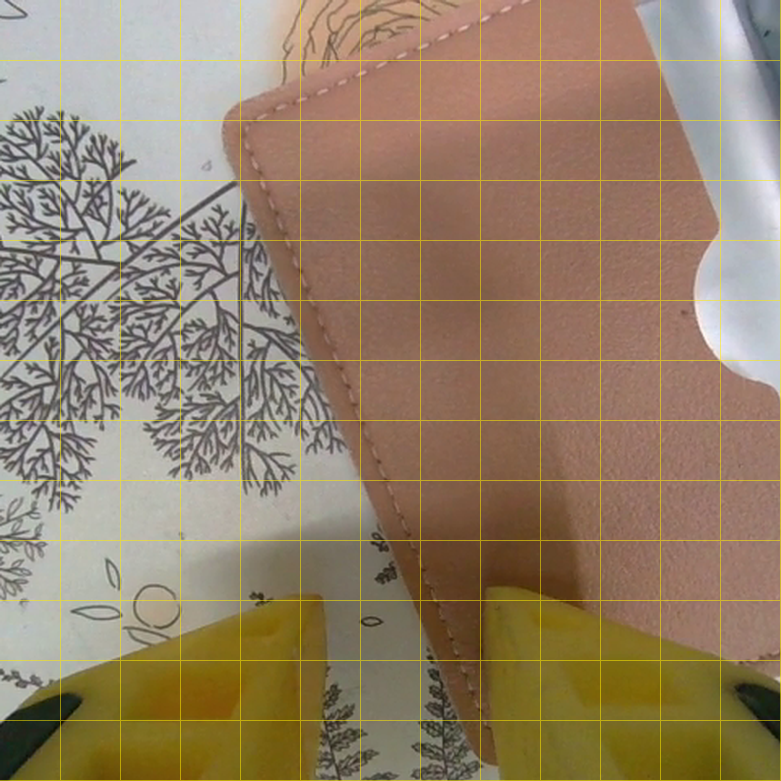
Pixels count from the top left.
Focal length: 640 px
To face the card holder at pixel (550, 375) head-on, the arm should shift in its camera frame up.
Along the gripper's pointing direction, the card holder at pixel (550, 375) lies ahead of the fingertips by 0.014 m.
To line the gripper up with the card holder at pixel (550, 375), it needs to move 0.021 m to the right.
